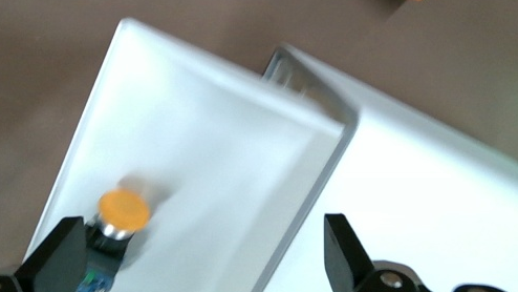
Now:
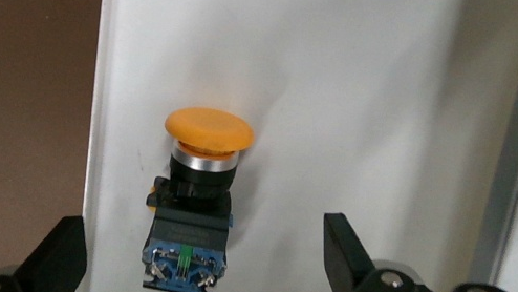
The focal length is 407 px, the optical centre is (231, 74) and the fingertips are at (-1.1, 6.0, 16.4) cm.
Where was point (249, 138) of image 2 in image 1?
[144, 221]
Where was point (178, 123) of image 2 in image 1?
[106, 203]
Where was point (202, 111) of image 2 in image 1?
[123, 197]
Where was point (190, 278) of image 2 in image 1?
[89, 289]
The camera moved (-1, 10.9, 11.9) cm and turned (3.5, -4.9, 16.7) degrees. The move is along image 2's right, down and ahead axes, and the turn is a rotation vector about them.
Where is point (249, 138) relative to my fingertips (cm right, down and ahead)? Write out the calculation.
Match in image 1: (144, 221)
Lens distortion: small
With the camera's turn undone = (144, 221) rotated by (-3.5, 4.9, -16.7) degrees = (228, 262)
Disparity in y = 262 − 138 = 124 px
Pixels from centre = 262 − 74 = 188 px
Depth = (focal length × move down − pixels from centre × move ahead) ÷ disparity = (407 × 10.9 − 188 × 11.9) ÷ 124 = (4436.3 − 2237.2) ÷ 124 = 2199.1 ÷ 124 = 17.7 cm
Right of the camera = (x − centre x) × depth ÷ focal length = (249 − 231) × 17.7 ÷ 407 = 0.8 cm
Down from the camera = (y − centre y) × depth ÷ focal length = (138 − 74) × 17.7 ÷ 407 = 2.8 cm
From the fingertips = (right, down, depth) − fingertips = (0.8, 2.8, 17.7) − (-1.1, 6.0, 16.4) = (1.9, -3.2, 1.3) cm
Between the fingers? no
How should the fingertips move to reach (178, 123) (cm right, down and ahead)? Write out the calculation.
Match in image 1: (106, 203)
Lens distortion: small
With the camera's turn undone = (106, 203) rotated by (-3.5, 4.9, -16.7) degrees = (186, 254)
Disparity in y = 254 − 123 = 131 px
Pixels from centre = 254 − 74 = 180 px
Depth = (focal length × move down − pixels from centre × move ahead) ÷ disparity = (407 × 10.9 − 180 × 11.9) ÷ 131 = (4436.3 − 2142) ÷ 131 = 2294.3 ÷ 131 = 17.5 cm
Right of the camera = (x − centre x) × depth ÷ focal length = (178 − 231) × 17.5 ÷ 407 = -2.3 cm
Down from the camera = (y − centre y) × depth ÷ focal length = (123 − 74) × 17.5 ÷ 407 = 2.1 cm
From the fingertips = (right, down, depth) − fingertips = (-2.3, 2.1, 17.5) − (-1.1, 6.0, 16.4) = (-1.2, -3.9, 1.1) cm
Between the fingers? no
